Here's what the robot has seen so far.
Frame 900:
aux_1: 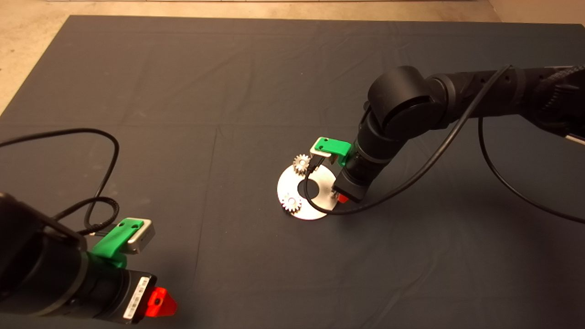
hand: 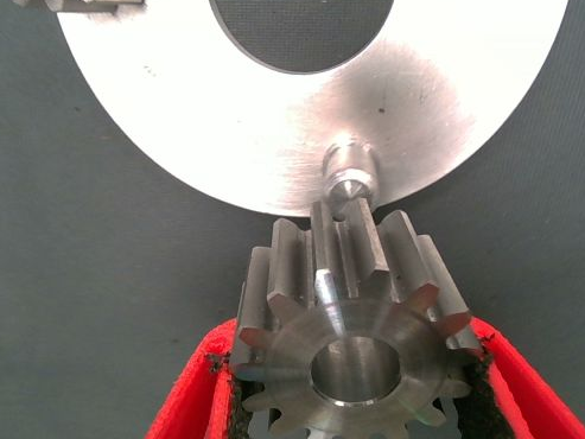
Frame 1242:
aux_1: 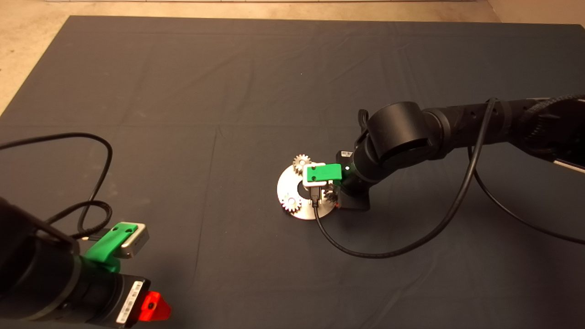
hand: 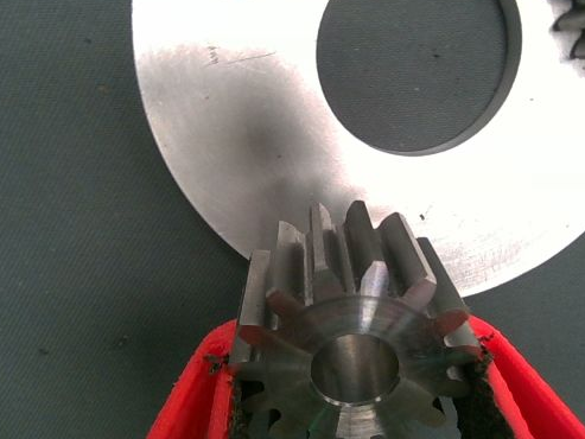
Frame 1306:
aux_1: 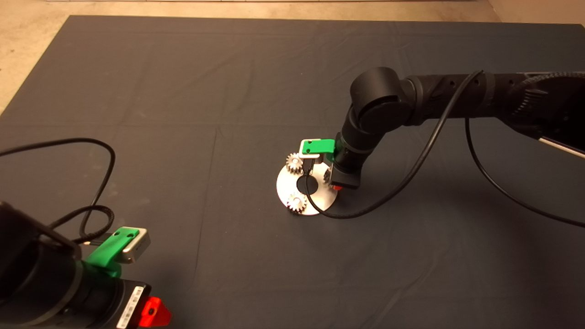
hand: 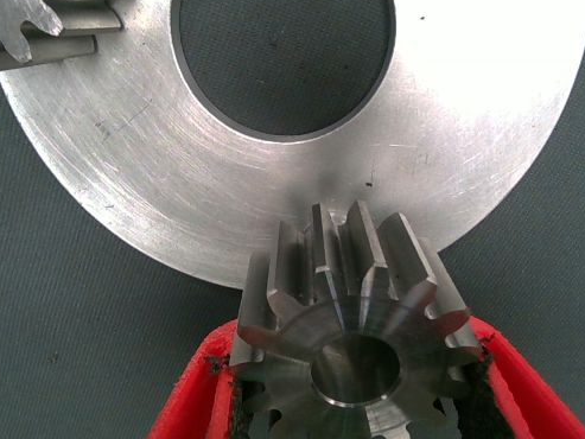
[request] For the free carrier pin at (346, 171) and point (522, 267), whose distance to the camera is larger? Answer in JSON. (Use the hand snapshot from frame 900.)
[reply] {"result": "point (522, 267)"}
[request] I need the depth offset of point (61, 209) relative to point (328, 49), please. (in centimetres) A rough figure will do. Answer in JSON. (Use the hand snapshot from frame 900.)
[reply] {"result_cm": 3}
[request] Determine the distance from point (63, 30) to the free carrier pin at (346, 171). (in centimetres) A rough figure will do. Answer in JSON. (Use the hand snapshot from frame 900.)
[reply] {"result_cm": 10}
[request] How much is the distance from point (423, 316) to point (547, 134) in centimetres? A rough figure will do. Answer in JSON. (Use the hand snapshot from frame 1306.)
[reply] {"result_cm": 7}
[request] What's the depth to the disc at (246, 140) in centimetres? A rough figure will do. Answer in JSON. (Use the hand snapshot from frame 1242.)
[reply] {"result_cm": 12}
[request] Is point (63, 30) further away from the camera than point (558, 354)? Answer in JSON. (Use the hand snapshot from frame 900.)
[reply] {"result": false}
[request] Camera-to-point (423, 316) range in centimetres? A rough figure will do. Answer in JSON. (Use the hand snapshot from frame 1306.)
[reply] {"result_cm": 7}
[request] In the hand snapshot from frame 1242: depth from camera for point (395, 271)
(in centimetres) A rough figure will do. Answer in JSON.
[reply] {"result_cm": 8}
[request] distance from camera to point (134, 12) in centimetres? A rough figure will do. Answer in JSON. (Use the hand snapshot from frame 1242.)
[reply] {"result_cm": 11}
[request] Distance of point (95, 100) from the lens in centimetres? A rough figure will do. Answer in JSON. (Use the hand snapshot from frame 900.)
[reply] {"result_cm": 15}
